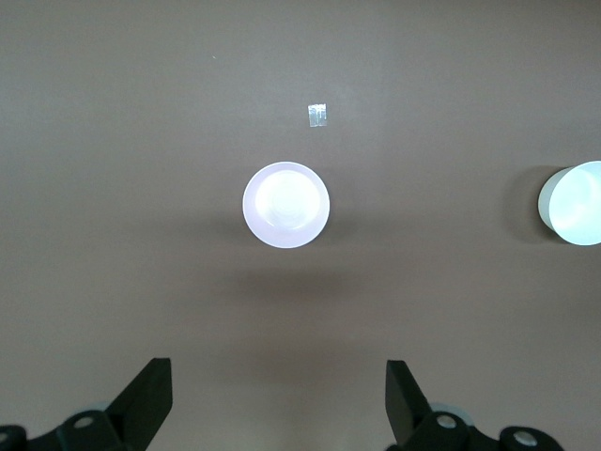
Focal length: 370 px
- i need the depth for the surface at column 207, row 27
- Roughly 48.7 centimeters.
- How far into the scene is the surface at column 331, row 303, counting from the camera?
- Roughly 57.6 centimeters.
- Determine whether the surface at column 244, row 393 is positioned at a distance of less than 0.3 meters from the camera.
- No.
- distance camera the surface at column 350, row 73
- Roughly 50.1 centimeters.
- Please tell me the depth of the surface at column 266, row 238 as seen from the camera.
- Roughly 53.5 centimeters.
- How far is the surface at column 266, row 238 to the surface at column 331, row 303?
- Roughly 14.9 centimeters.
